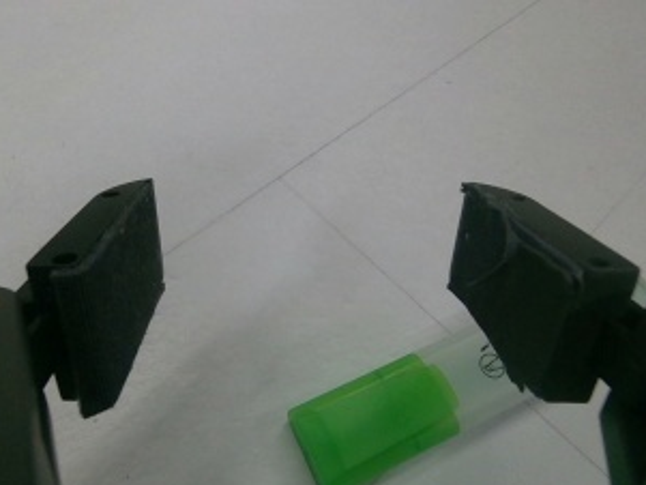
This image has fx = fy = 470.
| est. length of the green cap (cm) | 4.4 |
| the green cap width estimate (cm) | 2.3 |
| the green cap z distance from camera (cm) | 12.3 |
